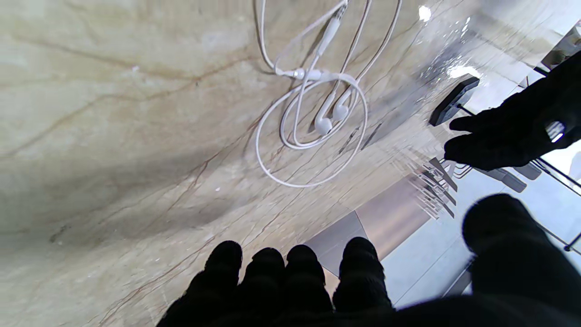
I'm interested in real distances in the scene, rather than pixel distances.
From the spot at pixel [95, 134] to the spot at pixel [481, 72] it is fifty-four centimetres.
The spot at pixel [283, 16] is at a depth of thirteen centimetres.
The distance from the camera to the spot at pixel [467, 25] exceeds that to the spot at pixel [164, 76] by fifteen centimetres.
